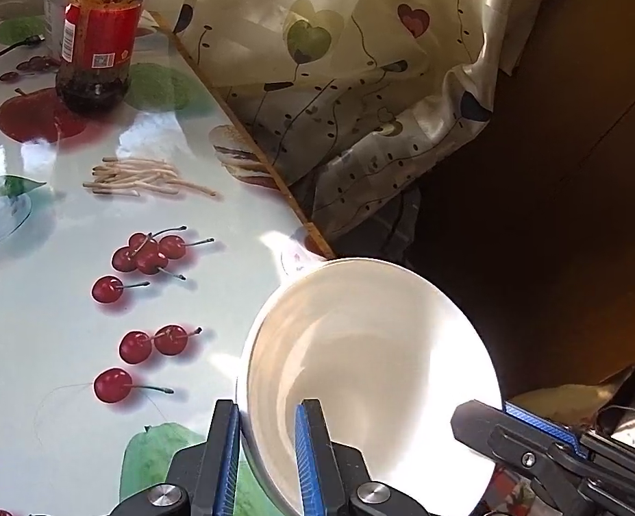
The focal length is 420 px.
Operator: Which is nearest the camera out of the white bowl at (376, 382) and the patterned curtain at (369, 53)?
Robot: white bowl
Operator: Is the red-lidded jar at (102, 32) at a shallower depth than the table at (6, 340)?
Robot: No
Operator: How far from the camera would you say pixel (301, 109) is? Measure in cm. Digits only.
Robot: 47.9
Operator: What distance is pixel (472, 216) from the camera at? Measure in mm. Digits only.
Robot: 893
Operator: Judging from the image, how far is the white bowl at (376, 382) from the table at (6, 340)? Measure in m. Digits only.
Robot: 0.189
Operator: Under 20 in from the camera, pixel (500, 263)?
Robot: No
